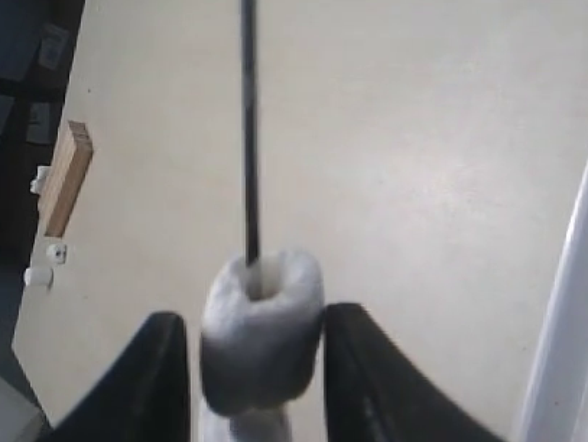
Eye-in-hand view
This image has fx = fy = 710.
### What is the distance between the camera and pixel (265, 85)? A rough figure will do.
17 inches

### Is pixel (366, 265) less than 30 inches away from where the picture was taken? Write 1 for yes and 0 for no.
1

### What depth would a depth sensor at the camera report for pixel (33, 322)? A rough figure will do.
31 inches

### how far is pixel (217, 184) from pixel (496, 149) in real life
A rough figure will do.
9 inches

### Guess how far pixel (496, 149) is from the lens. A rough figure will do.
11 inches

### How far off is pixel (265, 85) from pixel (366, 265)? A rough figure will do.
6 inches

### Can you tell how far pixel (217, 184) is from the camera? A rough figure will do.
19 inches

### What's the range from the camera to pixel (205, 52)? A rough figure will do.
20 inches

